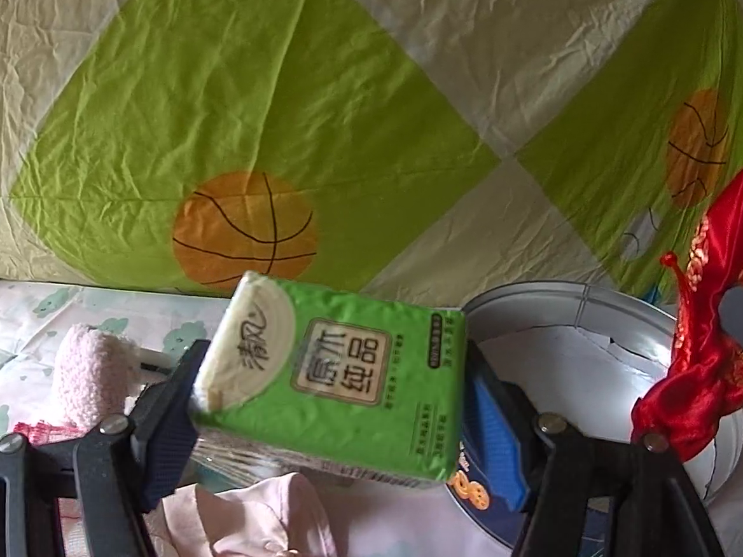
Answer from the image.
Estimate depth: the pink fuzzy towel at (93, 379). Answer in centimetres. 20.3 cm
